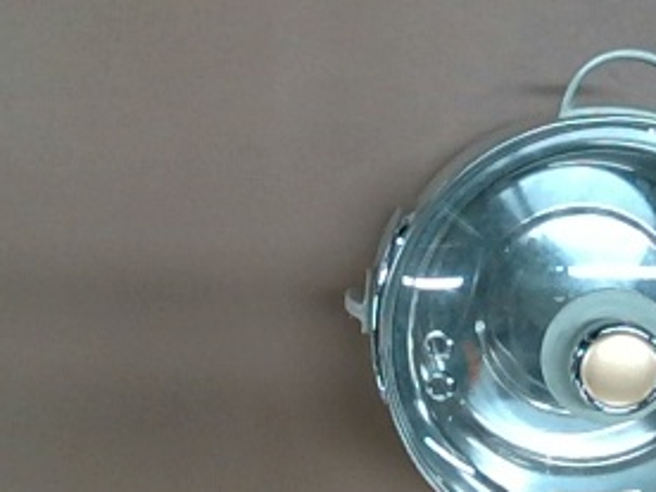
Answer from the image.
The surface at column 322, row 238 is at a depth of 619 mm.
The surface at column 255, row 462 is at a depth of 641 mm.
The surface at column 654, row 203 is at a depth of 532 mm.
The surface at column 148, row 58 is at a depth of 624 mm.
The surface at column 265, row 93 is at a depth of 615 mm.
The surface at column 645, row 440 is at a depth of 538 mm.
